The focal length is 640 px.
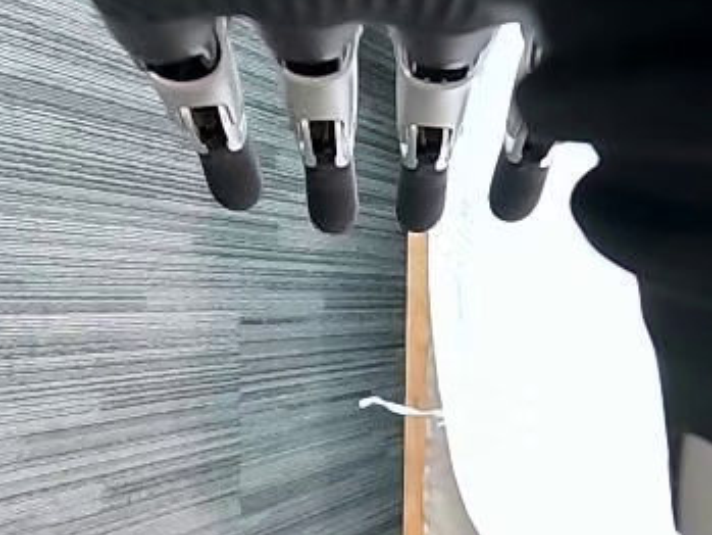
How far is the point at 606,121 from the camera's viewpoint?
72 mm

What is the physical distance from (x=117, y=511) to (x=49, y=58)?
48.1 cm

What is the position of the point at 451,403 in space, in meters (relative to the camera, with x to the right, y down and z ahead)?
(0.088, 0.125, 0.570)

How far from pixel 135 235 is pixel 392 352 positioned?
52.8 cm

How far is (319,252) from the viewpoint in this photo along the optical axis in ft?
3.272

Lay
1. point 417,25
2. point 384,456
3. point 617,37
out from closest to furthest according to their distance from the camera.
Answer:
point 617,37 < point 417,25 < point 384,456

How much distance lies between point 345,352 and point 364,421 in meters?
0.134

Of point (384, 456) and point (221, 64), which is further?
point (384, 456)

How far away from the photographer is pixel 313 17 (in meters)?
0.095

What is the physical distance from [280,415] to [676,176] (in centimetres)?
90.4

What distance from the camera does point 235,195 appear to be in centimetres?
17.9

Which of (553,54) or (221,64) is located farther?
(221,64)

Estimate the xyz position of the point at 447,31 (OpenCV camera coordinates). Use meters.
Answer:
(0.013, -0.033, 0.094)

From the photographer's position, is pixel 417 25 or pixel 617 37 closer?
pixel 617 37

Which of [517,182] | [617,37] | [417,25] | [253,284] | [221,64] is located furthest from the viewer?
[253,284]

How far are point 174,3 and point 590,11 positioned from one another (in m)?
0.058

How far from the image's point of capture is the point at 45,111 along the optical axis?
695 mm

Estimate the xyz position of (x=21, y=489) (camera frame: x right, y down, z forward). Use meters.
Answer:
(-0.333, 0.223, 0.651)

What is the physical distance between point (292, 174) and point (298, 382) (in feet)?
1.001

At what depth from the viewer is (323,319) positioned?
1.006 meters

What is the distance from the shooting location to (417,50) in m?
0.136

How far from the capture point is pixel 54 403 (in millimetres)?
682

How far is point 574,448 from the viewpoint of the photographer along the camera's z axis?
54.5 cm
